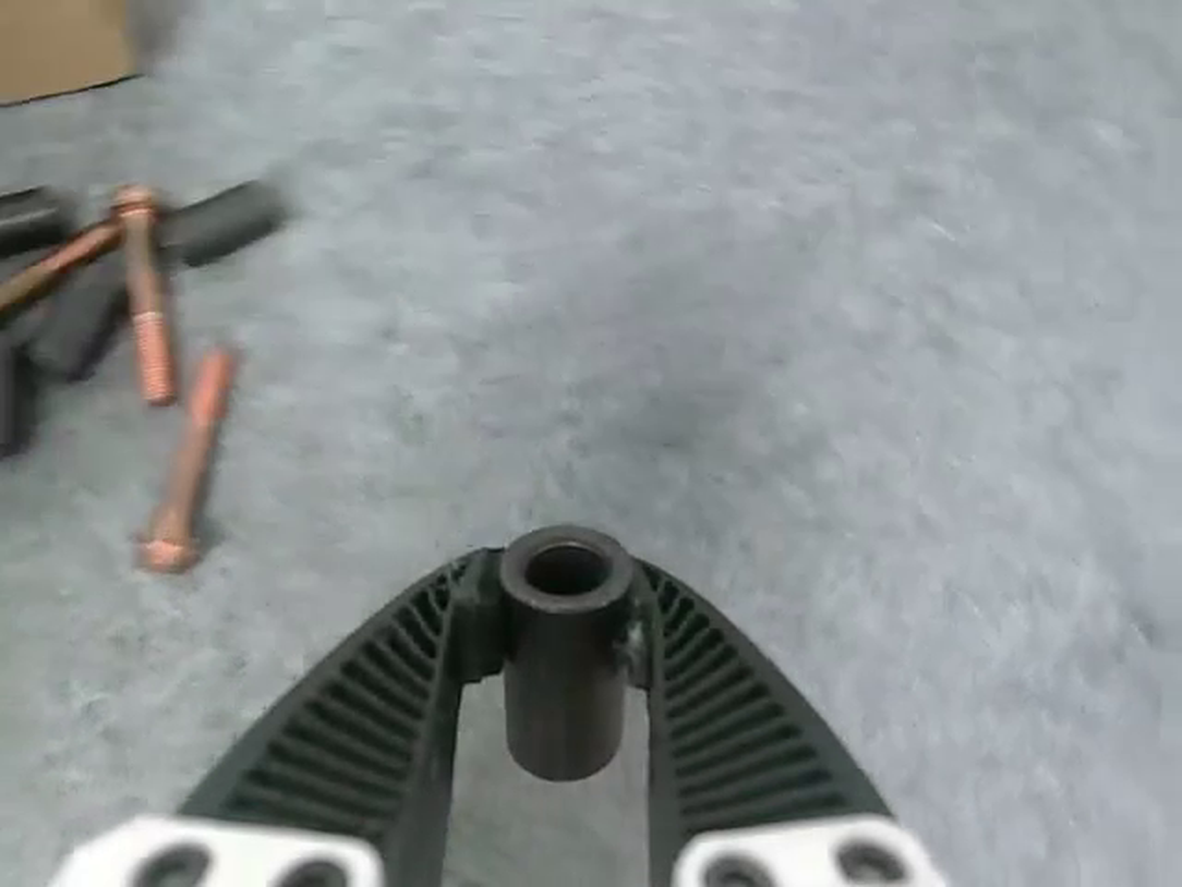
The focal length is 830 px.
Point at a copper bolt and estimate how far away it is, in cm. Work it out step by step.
Pixel: (170, 549)
Endpoints: (164, 572), (207, 354)
Span in the image = √((207 − 164)² + (572 − 354)²) = 222 px
True span ≈ 7.3 cm
Distance from the camera = focal length × true span / span in the image = 830 × 7.3 / 222 = 27.3 cm
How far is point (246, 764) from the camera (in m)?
0.085
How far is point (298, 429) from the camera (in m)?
0.284
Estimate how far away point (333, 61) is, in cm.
32.3
